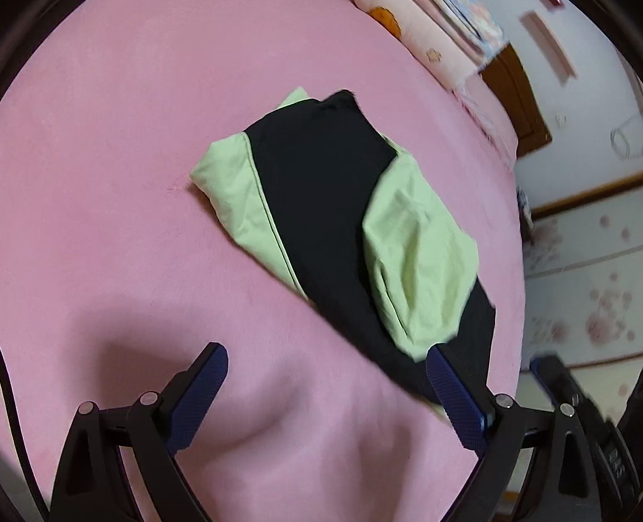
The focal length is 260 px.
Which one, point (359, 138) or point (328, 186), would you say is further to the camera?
point (359, 138)

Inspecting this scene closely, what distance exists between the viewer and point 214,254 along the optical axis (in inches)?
7.64

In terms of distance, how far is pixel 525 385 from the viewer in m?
0.971

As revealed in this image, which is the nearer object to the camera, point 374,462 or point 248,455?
point 248,455

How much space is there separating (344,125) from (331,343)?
28.2 cm

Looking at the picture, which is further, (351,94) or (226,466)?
(351,94)

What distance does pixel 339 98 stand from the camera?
1.041 ft

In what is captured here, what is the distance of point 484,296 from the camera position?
0.447 metres

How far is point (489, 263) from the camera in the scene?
0.581 metres

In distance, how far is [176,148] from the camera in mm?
198

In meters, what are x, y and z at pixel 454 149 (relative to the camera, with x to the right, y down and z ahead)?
(0.393, -0.339, 0.648)

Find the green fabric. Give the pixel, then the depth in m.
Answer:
(413,251), 0.280 m

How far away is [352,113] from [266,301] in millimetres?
293

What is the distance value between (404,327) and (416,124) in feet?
1.688

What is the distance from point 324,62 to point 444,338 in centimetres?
54.1

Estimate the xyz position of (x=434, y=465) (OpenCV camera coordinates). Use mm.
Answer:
(179, 320, 281)

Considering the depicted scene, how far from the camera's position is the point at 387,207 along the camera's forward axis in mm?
303

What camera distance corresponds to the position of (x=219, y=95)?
0.241m
